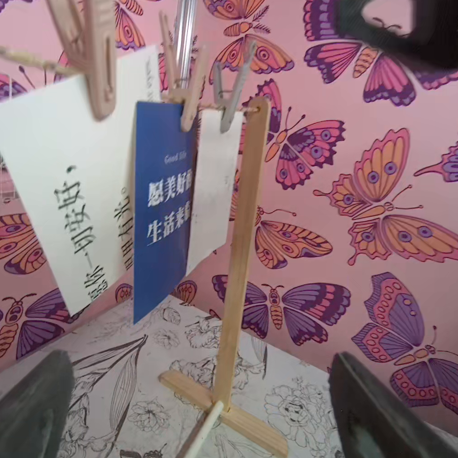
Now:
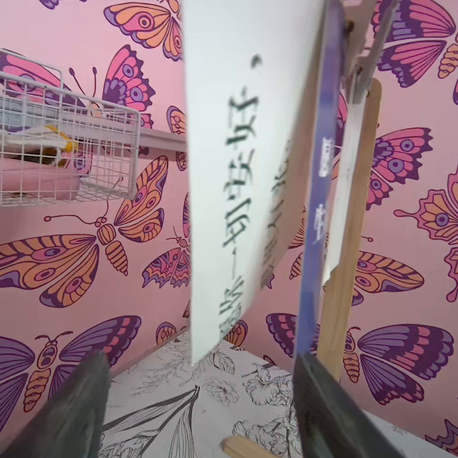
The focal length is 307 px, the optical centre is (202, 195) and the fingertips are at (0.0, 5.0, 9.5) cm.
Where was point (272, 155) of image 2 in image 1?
[107, 200]
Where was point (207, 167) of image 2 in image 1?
[46, 221]
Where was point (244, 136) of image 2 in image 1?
[73, 201]
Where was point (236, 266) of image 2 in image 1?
[91, 261]
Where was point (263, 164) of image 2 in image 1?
[97, 208]
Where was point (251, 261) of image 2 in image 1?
[108, 256]
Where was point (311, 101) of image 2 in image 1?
[132, 168]
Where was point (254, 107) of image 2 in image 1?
[77, 186]
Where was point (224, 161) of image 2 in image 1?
[60, 216]
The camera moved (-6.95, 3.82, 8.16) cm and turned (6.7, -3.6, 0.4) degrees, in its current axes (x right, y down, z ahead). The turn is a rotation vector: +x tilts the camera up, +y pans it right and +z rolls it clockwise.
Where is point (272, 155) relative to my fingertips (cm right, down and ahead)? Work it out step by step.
In image 1: (107, 200)
Lens distortion: small
With the camera's turn undone = (107, 200) rotated by (-6.7, 3.6, -0.4) degrees = (127, 236)
Parallax in x = 127 − 272 = -145 px
Pixels from centre = 127 − 202 = -75 px
Depth = (focal length × move right − pixels from centre × move ahead) / parallax = (307 × (-6.95) − (-75) × 8.16) / (-145) = (-2133.65 − (-612)) / (-145) = -1521.65 / (-145) = 10.5 cm
Right of the camera = (x − centre x) × depth / focal length = (272 − 202) × 10.5 / 307 = 2.4 cm
Down from the camera = (y − centre y) × depth / focal length = (155 − 195) × 10.5 / 307 = -1.4 cm
From the fingertips = (right, down, depth) − fingertips = (2.4, -1.4, 10.5) − (0.0, 5.0, 9.5) = (2.4, -6.4, 1.0) cm
Between the fingers? no
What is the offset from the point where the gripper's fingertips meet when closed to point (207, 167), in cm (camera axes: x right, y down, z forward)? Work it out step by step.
In image 1: (46, 221)
Lens distortion: small
With the camera's turn undone = (46, 221) rotated by (-6.7, 3.6, -0.4) degrees = (67, 257)
Parallax in x = 67 − 207 = -140 px
Pixels from centre = 67 − 202 = -135 px
Depth = (focal length × move right − pixels from centre × move ahead) / parallax = (307 × (-6.95) − (-135) × 8.16) / (-140) = (-2133.65 − (-1101.6)) / (-140) = -1032.05 / (-140) = 7.4 cm
Right of the camera = (x − centre x) × depth / focal length = (207 − 202) × 7.4 / 307 = 0.1 cm
Down from the camera = (y − centre y) × depth / focal length = (167 − 195) × 7.4 / 307 = -0.7 cm
From the fingertips = (right, down, depth) − fingertips = (0.1, -0.7, 7.4) − (0.0, 5.0, 9.5) = (0.1, -5.7, -2.1) cm
Between the fingers? no
